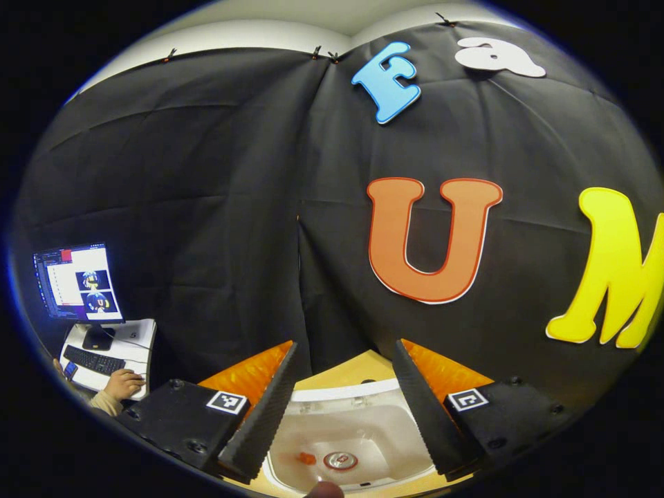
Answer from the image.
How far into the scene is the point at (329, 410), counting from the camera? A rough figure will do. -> roughly 21 cm
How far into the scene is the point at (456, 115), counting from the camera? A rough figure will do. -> roughly 33 cm
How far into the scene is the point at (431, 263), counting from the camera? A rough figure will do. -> roughly 42 cm
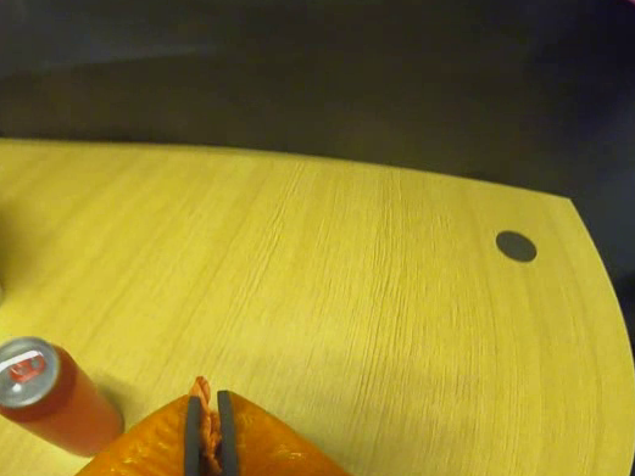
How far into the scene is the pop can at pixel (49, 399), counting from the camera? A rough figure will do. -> roughly 15 cm
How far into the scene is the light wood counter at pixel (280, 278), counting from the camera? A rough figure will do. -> roughly 38 cm
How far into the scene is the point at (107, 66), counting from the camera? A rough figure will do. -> roughly 43 cm
